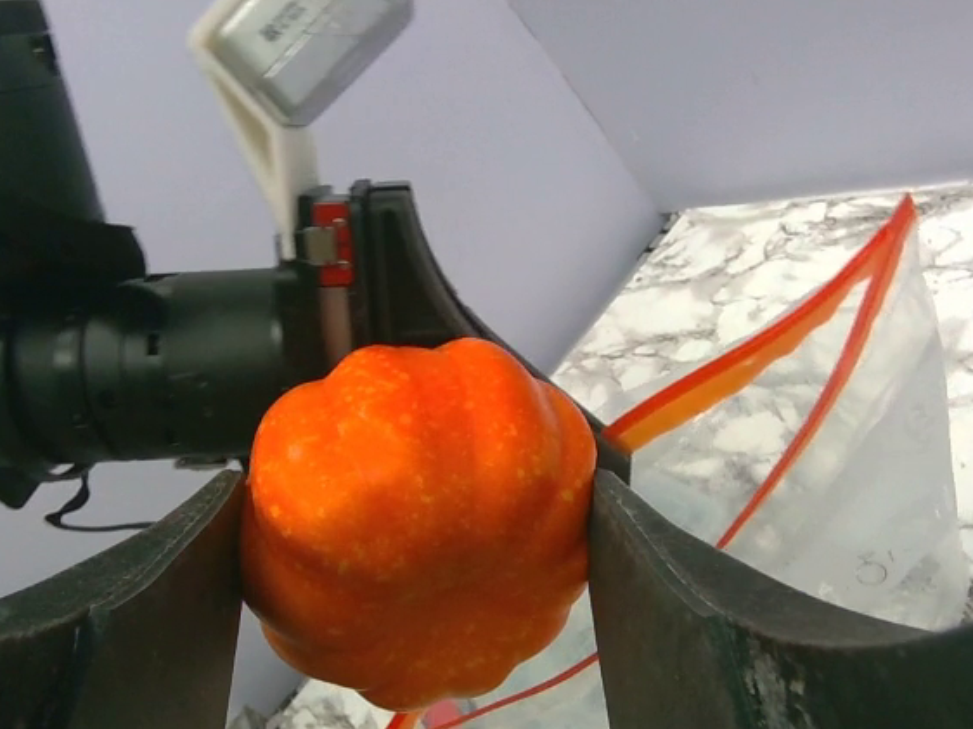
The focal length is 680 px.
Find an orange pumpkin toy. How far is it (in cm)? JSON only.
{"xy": [414, 518], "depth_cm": 11.2}
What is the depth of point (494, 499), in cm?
11.8
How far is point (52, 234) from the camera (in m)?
0.176
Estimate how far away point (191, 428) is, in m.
0.190
